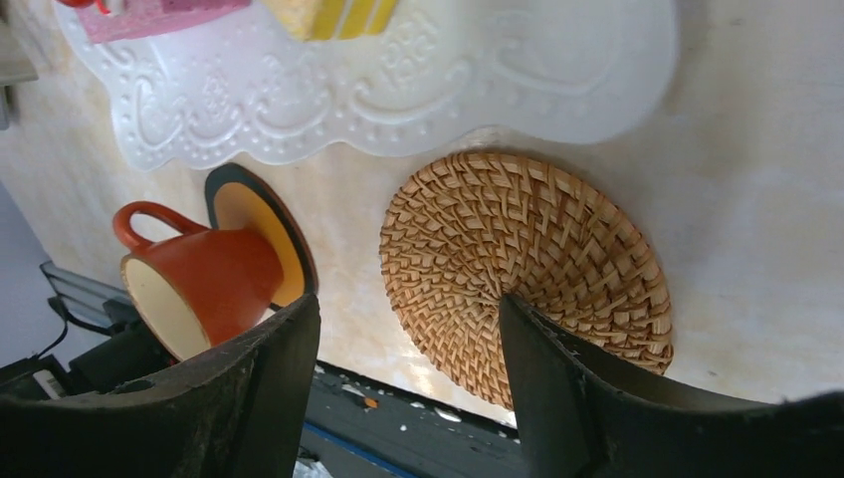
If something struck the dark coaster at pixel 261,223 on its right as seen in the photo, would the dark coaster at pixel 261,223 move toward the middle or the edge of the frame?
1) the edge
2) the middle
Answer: 1) the edge
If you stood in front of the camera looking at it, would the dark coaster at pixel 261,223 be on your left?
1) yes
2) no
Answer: 2) no
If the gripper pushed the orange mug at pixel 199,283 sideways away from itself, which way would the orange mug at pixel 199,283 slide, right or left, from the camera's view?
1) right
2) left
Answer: 2) left
